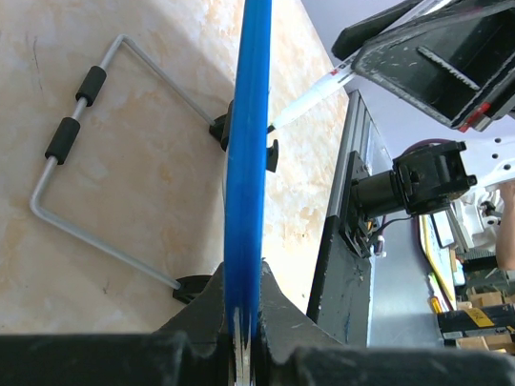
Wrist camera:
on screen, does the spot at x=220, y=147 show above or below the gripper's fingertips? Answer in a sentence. The spot at x=220, y=147 appears above the gripper's fingertips in the photo.
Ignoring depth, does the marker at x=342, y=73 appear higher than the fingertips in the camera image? Yes.
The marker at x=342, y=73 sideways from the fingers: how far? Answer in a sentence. In the left-right direction, the marker at x=342, y=73 is displaced from the claw by 5.1 centimetres right.
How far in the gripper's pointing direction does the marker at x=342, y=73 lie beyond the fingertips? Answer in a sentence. Counting only the direction the gripper points, the marker at x=342, y=73 is ahead of the jaw tips by 10.0 centimetres.
